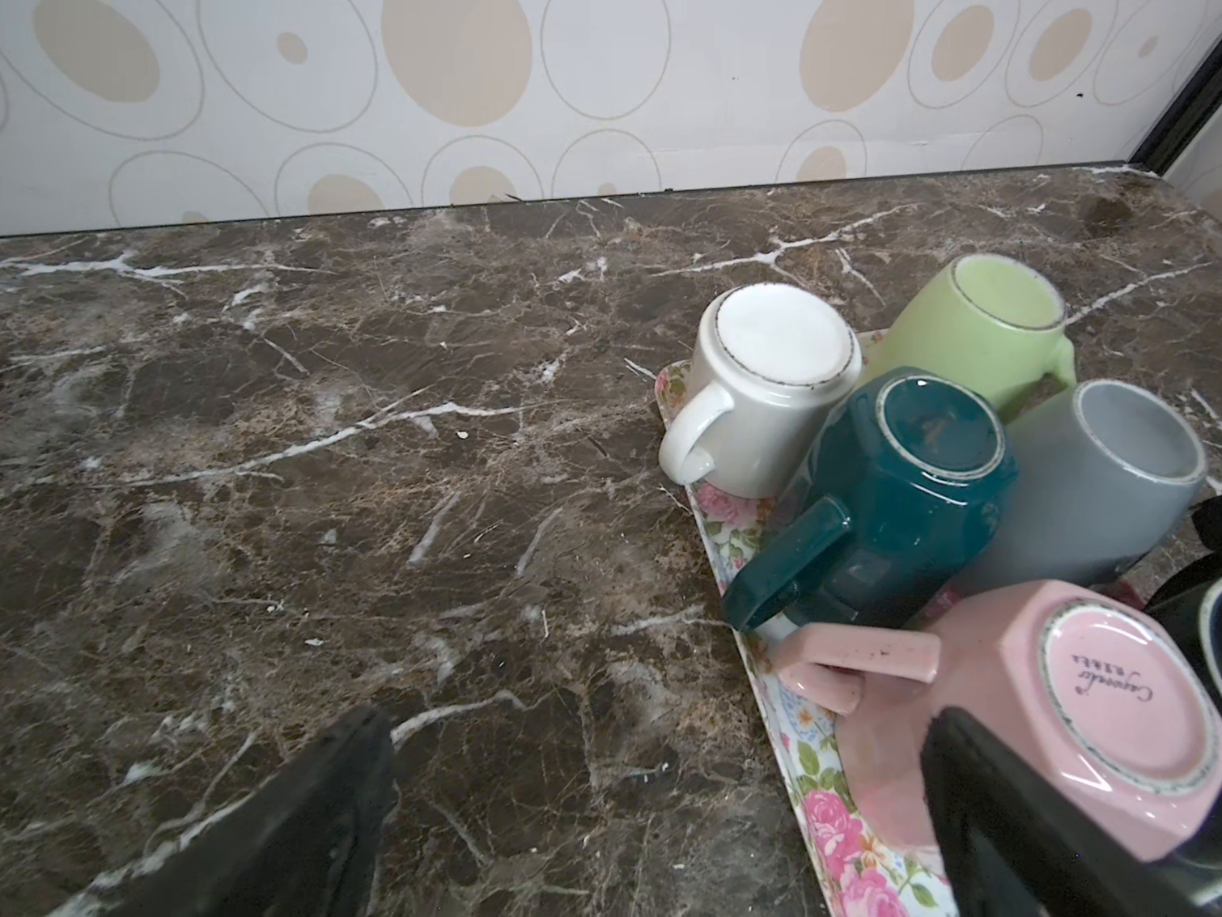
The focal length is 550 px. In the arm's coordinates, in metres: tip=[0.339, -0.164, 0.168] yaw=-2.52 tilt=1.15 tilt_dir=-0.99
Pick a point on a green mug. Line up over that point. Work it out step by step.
Green mug: pixel (978, 328)
Going straight down, the gripper lands at: (616, 837)
Gap right in the image ≈ 0.163 m
Gap up in the image ≈ 0.180 m
Image right, in the arm's axes = (cos(yaw), sin(yaw)) = (cos(-2.52), sin(-2.52)) = (-0.813, -0.582)
Image up, in the arm's axes = (-sin(yaw), cos(yaw)) = (0.582, -0.813)
Move = gap right × image right + gap up × image up = 0.163 × (-0.813, -0.582) + 0.180 × (0.582, -0.813) = (-0.028, -0.241) m
Target = tip + move = (0.339, -0.164) + (-0.028, -0.241) = (0.311, -0.405) m
Length of the move = √((-0.028)² + (-0.241)²) = 0.243 m
Lined up before the move (within 0.02 m)? 0.243 ≥ 0.02, so no
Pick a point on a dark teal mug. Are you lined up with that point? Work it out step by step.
Dark teal mug: pixel (886, 514)
Going straight down, the gripper lands at: (616, 837)
Gap right in the image ≈ 0.090 m
Gap up in the image ≈ 0.082 m
Image right, in the arm's axes = (cos(yaw), sin(yaw)) = (cos(-2.52), sin(-2.52)) = (-0.813, -0.582)
Image up, in the arm's axes = (-sin(yaw), cos(yaw)) = (0.582, -0.813)
Move = gap right × image right + gap up × image up = 0.090 × (-0.813, -0.582) + 0.082 × (0.582, -0.813) = (-0.025, -0.119) m
Target = tip + move = (0.339, -0.164) + (-0.025, -0.119) = (0.314, -0.283) m
Length of the move = √((-0.025)² + (-0.119)²) = 0.122 m
Lined up (within 0.02 m)? 0.122 ≥ 0.02, so no
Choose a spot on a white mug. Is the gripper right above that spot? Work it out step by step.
White mug: pixel (778, 355)
Going straight down, the gripper lands at: (616, 837)
Gap right in the image ≈ 0.068 m
Gap up in the image ≈ 0.170 m
Image right, in the arm's axes = (cos(yaw), sin(yaw)) = (cos(-2.52), sin(-2.52)) = (-0.813, -0.582)
Image up, in the arm's axes = (-sin(yaw), cos(yaw)) = (0.582, -0.813)
Move = gap right × image right + gap up × image up = 0.068 × (-0.813, -0.582) + 0.170 × (0.582, -0.813) = (0.044, -0.178) m
Target = tip + move = (0.339, -0.164) + (0.044, -0.178) = (0.383, -0.342) m
Length of the move = √(0.044² + (-0.178)²) = 0.183 m
Lined up (within 0.02 m)? 0.183 ≥ 0.02, so no
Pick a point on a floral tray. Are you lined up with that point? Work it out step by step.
Floral tray: pixel (876, 881)
Going straight down, the gripper lands at: (616, 837)
Gap right in the image ≈ 0.103 m
Gap up in the image ≈ -0.014 m
Image right, in the arm's axes = (cos(yaw), sin(yaw)) = (cos(-2.52), sin(-2.52)) = (-0.813, -0.582)
Image up, in the arm's axes = (-sin(yaw), cos(yaw)) = (0.582, -0.813)
Move = gap right × image right + gap up × image up = 0.103 × (-0.813, -0.582) + (-0.014) × (0.582, -0.813) = (-0.092, -0.049) m
Target = tip + move = (0.339, -0.164) + (-0.092, -0.049) = (0.247, -0.213) m
Length of the move = √((-0.092)² + (-0.049)²) = 0.104 m
Lined up (within 0.02 m)? 0.104 ≥ 0.02, so no
